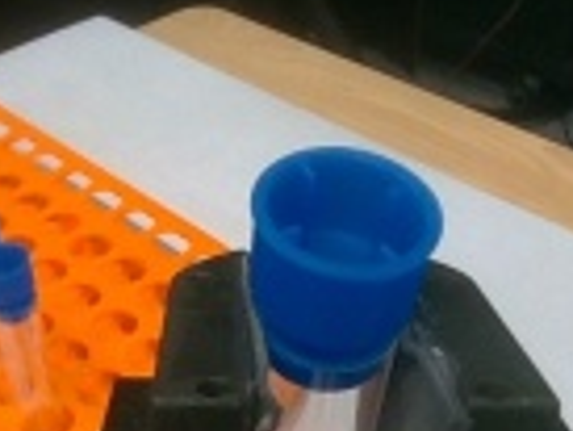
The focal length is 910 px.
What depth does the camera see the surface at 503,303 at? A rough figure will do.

I'd say 41 centimeters.

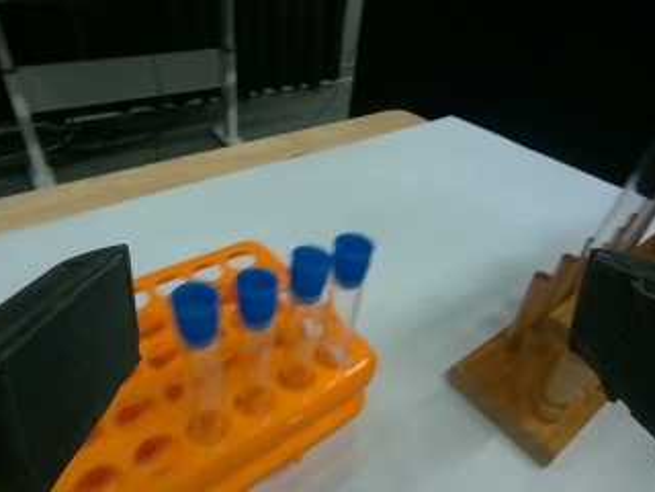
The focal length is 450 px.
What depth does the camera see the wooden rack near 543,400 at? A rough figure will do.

I'd say 24 centimeters.

